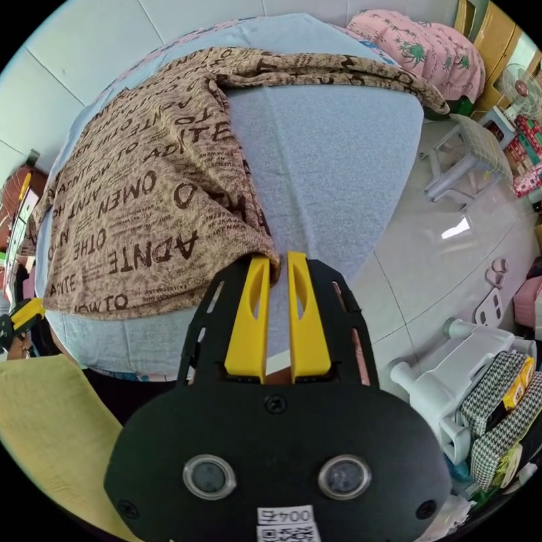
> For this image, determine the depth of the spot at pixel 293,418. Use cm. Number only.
4.3
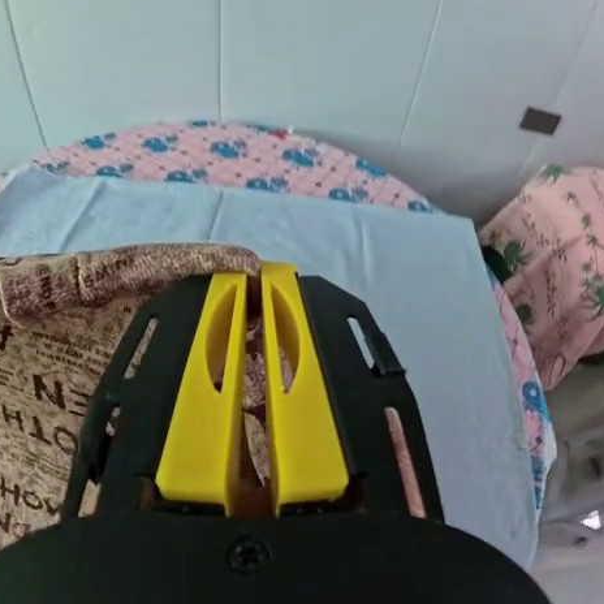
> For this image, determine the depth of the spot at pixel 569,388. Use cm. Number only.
151.5
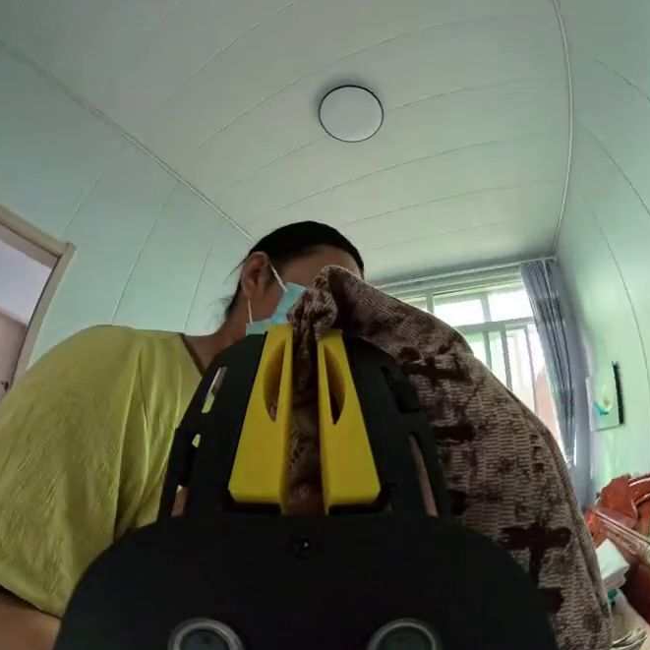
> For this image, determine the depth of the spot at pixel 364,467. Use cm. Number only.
6.4
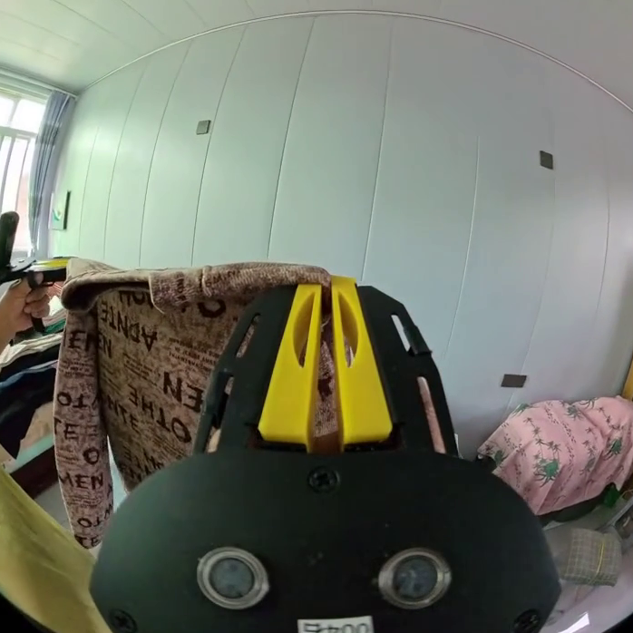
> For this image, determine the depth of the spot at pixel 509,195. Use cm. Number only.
107.2
